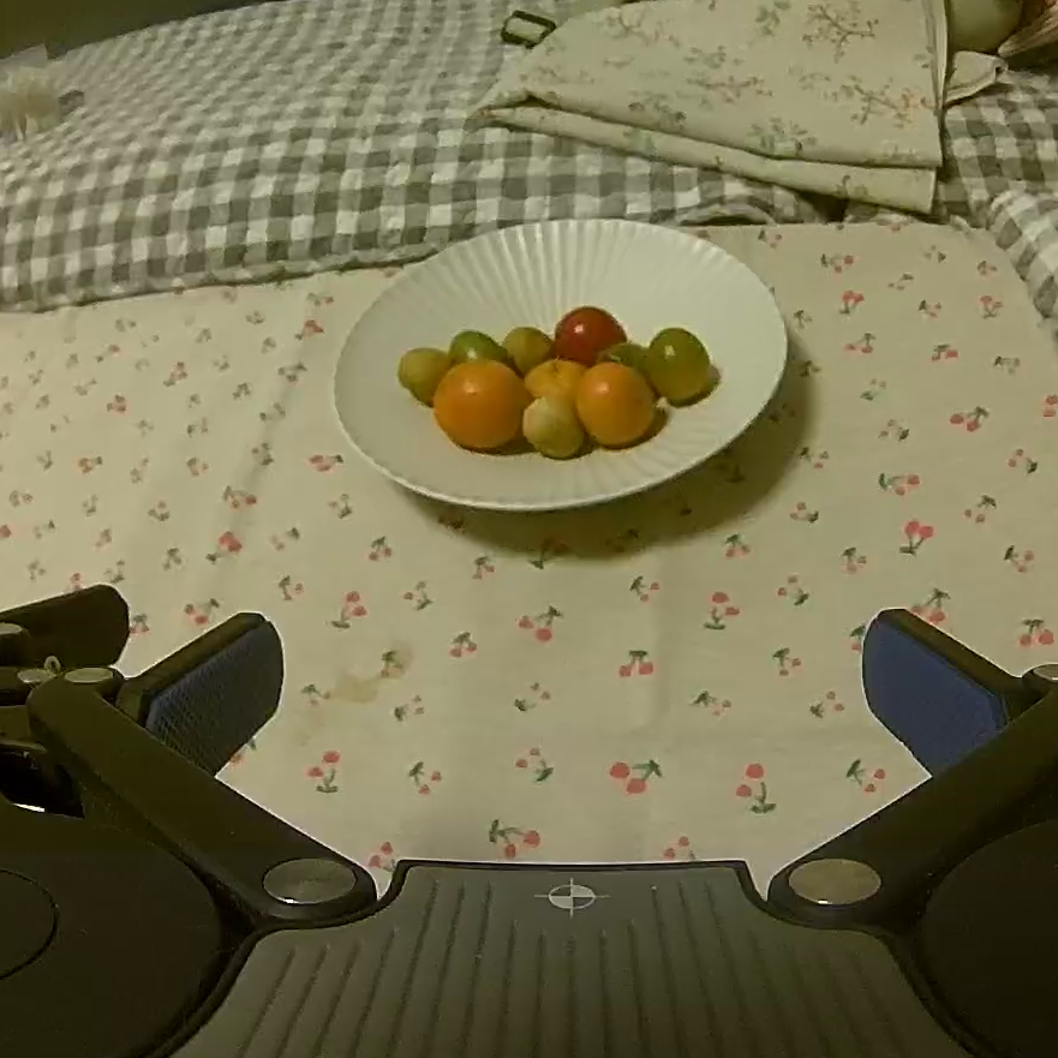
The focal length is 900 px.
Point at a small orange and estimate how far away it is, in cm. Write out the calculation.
Location: (483, 394)
Opposite edges: (432, 405), (526, 405)
Size in the image = 526 - 432 = 94 px
Actual size ~ 4.1 cm
Distance from the camera = focal length * actual size / size in the image = 900 * 4.1 / 94 = 39.3 cm
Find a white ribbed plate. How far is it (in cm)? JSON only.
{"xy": [522, 275], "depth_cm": 47.9}
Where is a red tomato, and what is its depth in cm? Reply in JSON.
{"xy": [583, 335], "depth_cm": 42.4}
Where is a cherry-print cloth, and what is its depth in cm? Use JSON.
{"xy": [622, 682], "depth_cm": 31.7}
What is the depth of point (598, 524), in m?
0.376
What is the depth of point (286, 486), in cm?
41.1
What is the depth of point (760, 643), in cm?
32.2
